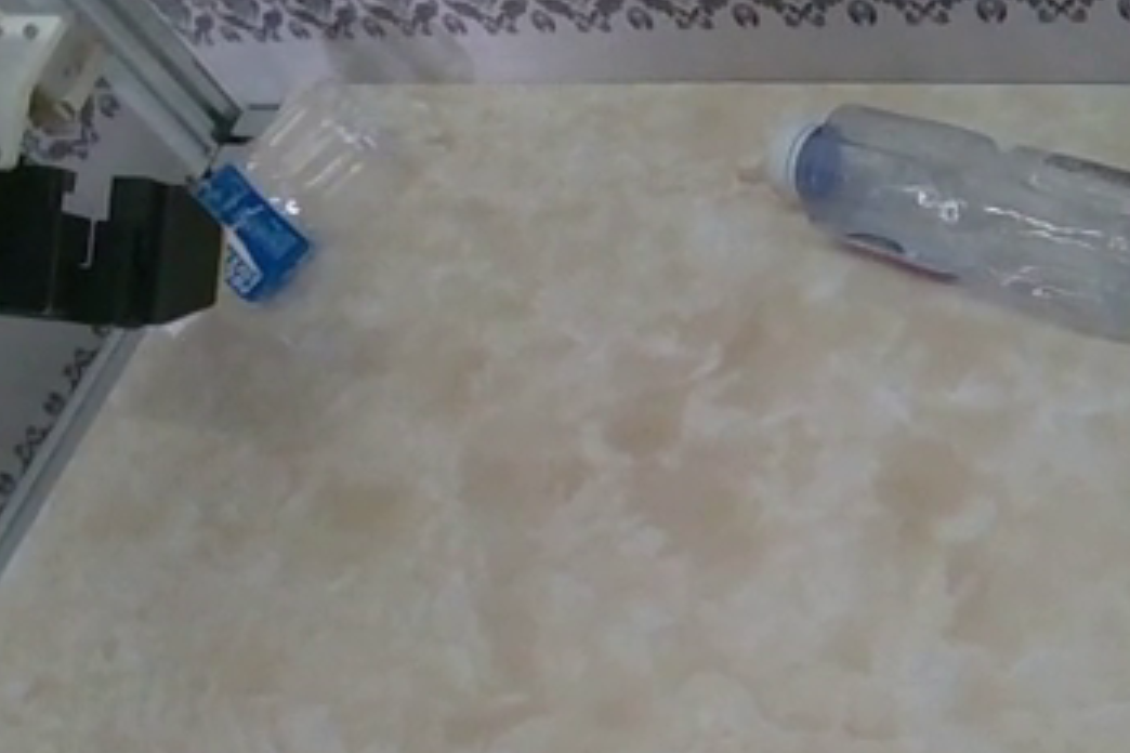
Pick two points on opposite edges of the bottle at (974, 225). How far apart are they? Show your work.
True size ≈ 5.5 cm
Opposite edges: (960, 280), (998, 142)
Size in pixels = √((998 − 960)² + (280 − 142)²) = 143 px
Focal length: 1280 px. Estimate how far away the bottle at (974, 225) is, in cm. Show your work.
Depth = focal length × true size / size in pixels = 1280 × 5.5 / 143 = 49.2 cm
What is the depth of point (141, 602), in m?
0.641
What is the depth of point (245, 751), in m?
0.570
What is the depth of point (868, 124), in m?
0.531
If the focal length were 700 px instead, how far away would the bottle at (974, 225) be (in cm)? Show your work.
Depth = focal length × true size / size in pixels = 700 × 5.5 / 143 = 26.9 cm
